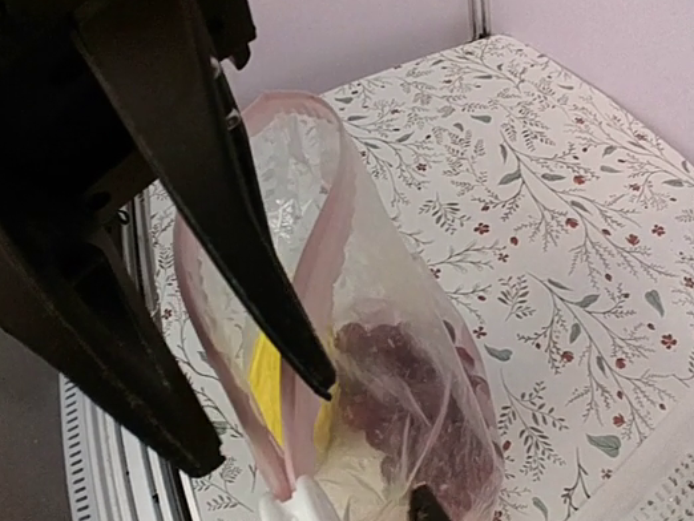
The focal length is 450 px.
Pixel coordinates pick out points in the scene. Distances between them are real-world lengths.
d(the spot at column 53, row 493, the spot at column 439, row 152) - 0.635 m.
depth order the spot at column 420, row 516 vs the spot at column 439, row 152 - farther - The spot at column 439, row 152.
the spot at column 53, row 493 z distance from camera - 0.388 m.
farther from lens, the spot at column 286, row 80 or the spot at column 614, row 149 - The spot at column 286, row 80.
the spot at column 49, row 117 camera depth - 0.076 m.
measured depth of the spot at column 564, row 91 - 0.617 m.
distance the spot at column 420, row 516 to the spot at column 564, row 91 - 0.704 m.
